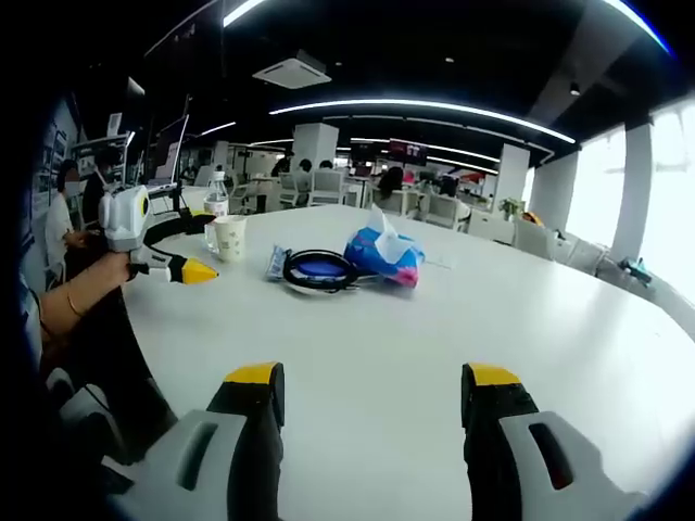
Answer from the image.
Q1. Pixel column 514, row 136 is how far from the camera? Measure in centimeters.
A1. 362 cm

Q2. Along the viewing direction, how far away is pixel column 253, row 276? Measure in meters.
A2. 0.37 m

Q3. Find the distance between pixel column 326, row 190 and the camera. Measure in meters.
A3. 3.07 m

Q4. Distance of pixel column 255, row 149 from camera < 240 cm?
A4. no

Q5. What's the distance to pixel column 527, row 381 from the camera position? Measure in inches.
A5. 8 in

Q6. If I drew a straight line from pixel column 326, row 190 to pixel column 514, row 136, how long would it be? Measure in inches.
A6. 164 in

